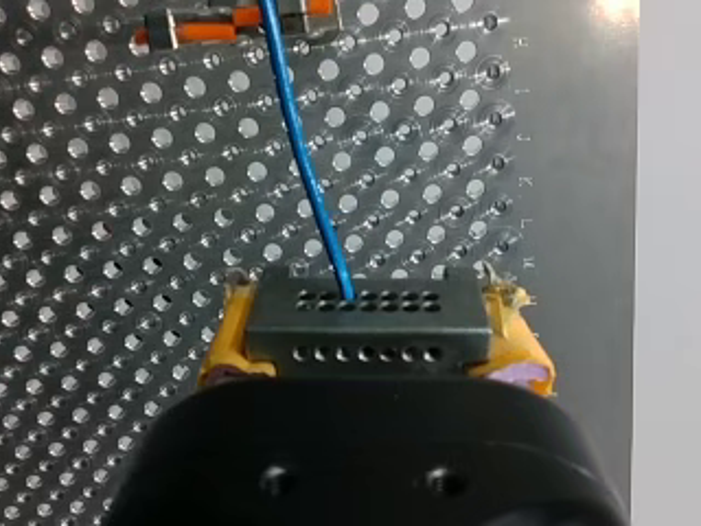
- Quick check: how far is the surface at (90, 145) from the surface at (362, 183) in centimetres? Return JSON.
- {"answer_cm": 12.6}
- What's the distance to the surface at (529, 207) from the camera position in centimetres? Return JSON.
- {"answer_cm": 30.5}
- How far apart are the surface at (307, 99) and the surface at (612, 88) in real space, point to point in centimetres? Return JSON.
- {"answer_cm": 13.3}
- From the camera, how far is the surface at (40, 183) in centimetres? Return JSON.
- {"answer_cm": 31.5}
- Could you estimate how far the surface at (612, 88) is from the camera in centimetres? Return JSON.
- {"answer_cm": 28.4}
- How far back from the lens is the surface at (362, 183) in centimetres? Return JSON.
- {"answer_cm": 30.6}
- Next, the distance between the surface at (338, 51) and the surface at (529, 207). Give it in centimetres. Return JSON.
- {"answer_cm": 11.2}
